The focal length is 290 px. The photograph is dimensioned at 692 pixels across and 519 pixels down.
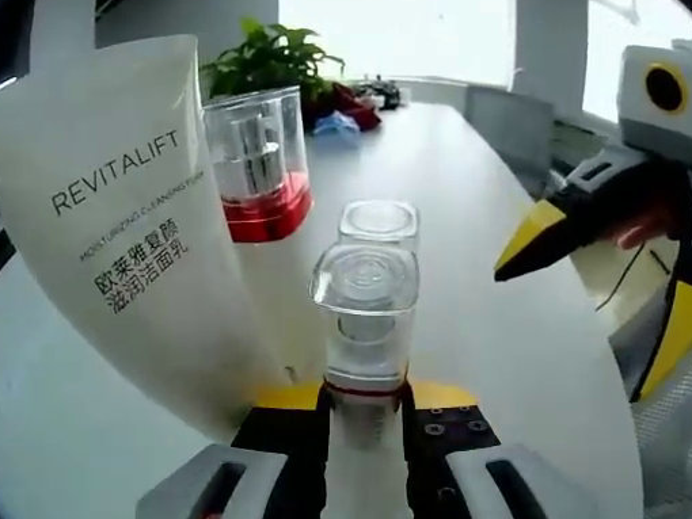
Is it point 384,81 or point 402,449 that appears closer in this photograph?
point 402,449

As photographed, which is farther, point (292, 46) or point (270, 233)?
point (292, 46)

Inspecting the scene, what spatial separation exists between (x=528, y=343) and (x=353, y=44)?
7.066ft

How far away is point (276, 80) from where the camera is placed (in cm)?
58.0

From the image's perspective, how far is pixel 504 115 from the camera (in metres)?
1.027

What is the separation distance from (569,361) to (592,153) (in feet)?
7.262

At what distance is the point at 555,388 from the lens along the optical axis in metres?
0.148

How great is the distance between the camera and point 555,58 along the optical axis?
4.049 ft

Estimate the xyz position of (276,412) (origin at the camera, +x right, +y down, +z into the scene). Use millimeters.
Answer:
(-24, 51, 85)

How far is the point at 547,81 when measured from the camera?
1366 millimetres

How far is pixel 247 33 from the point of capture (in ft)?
1.955

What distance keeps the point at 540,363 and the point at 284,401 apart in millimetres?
184

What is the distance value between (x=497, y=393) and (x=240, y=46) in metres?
0.857

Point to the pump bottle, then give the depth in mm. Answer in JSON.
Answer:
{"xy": [255, 170], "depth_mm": 89}

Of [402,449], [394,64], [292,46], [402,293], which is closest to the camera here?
[402,293]

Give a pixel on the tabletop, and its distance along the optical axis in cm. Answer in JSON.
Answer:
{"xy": [464, 264], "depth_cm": 26.4}

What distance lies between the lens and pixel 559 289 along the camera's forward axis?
0.226 meters

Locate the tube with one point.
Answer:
(132, 217)

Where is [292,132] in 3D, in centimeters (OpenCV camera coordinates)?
(-2.0, -4.6, 9.6)

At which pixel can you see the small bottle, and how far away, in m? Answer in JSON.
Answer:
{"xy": [362, 312], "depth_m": 0.073}

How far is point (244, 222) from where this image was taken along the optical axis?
9.2cm
